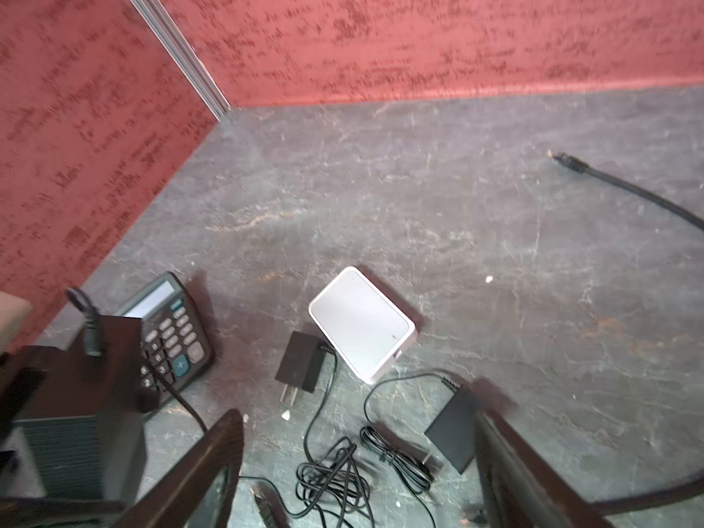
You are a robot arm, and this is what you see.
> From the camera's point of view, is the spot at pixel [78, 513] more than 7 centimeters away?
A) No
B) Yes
B)
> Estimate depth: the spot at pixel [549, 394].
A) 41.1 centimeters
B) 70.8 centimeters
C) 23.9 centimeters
C)
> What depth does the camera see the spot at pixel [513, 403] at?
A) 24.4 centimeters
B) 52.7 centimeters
A)
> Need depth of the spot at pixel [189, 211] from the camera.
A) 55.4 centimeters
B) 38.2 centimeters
A)
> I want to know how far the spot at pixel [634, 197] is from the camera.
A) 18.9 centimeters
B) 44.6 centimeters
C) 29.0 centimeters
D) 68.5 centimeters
C)
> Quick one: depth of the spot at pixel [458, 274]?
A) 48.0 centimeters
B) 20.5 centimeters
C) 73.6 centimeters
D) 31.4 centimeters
D)
